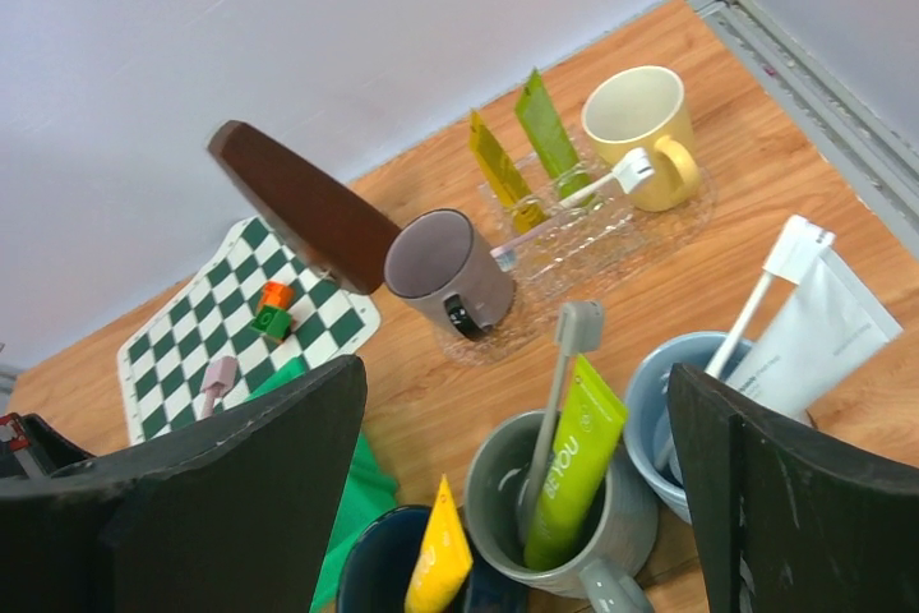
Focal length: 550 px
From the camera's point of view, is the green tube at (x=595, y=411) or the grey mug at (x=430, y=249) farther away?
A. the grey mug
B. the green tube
A
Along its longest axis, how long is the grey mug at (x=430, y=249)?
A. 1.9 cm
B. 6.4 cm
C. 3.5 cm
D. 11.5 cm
D
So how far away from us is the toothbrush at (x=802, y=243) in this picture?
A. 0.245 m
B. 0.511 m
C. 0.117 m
A
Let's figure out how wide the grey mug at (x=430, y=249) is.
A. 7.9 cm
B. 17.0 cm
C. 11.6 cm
A
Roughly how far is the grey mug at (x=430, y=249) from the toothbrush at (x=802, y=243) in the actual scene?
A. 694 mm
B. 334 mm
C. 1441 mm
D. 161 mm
B
